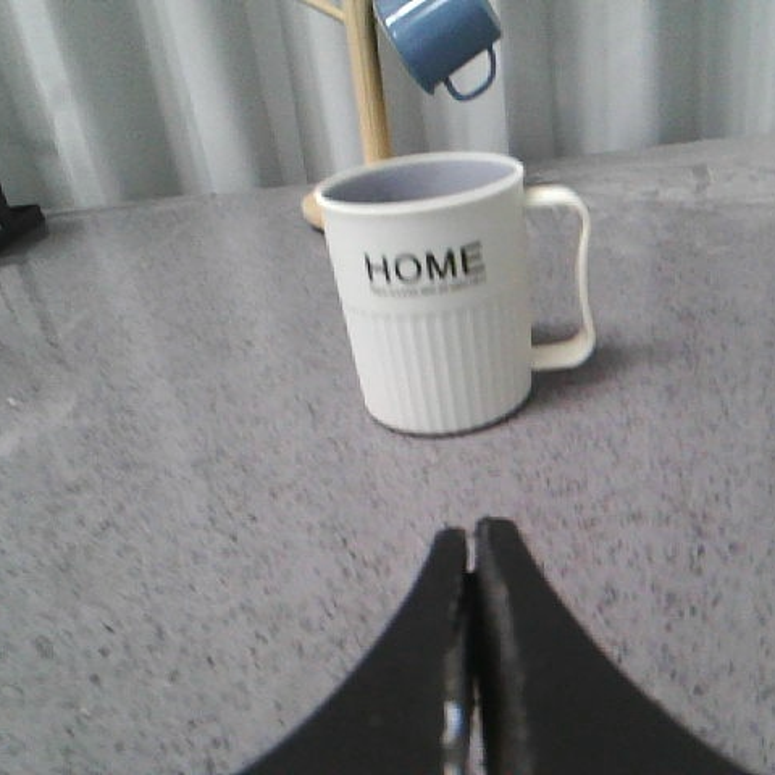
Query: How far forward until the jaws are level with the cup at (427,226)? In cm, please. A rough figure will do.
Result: 18 cm
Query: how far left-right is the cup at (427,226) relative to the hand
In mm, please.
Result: 17 mm left
